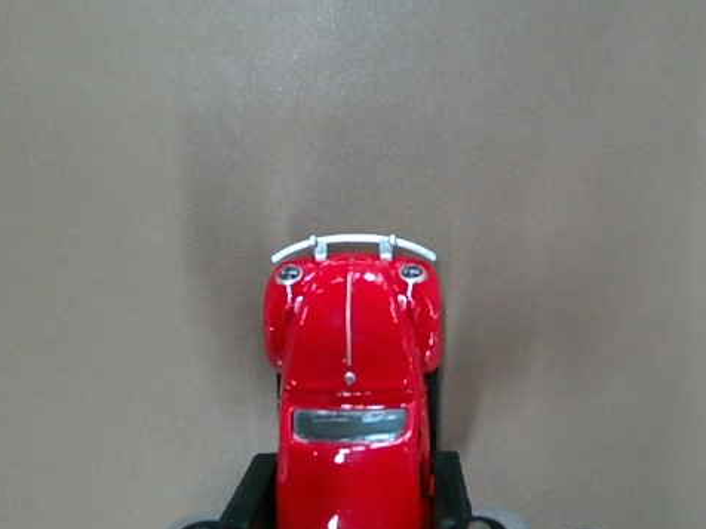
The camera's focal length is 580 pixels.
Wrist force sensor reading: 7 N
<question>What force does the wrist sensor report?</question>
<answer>7 N</answer>
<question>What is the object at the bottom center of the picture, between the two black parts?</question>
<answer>A toy car</answer>
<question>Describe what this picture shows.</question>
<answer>A shiny red toy car is seen from above on a plain grayish-brown surface, with black gripper fingers at the bottom edge.</answer>
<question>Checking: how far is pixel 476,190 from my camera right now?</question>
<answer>0.154 m.</answer>
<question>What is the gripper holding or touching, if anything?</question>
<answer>A red toy car</answer>
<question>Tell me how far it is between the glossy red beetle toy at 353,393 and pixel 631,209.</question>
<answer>0.090 m.</answer>
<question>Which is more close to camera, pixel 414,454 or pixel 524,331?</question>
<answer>Pixel 414,454.</answer>
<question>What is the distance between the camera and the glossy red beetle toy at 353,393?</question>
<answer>0.135 m.</answer>
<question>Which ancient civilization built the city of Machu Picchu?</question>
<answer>The Inca civilization built Machu Picchu.</answer>
